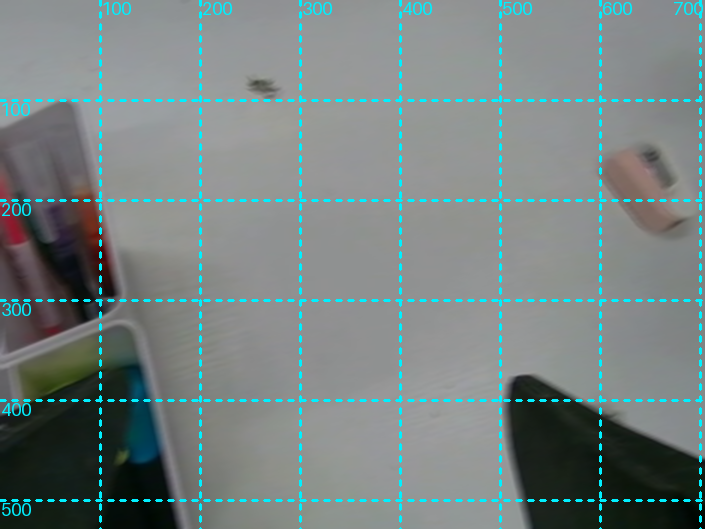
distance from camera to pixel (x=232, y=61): 43 cm
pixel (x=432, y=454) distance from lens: 35 cm
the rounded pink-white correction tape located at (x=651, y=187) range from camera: 43 cm
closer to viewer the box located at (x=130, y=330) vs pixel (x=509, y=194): The box located at (x=130, y=330)
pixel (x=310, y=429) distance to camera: 34 cm
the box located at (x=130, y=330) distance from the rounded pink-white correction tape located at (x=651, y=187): 36 cm
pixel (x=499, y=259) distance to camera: 41 cm
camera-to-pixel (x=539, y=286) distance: 41 cm
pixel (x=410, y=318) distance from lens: 38 cm
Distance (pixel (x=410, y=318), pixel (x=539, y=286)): 9 cm
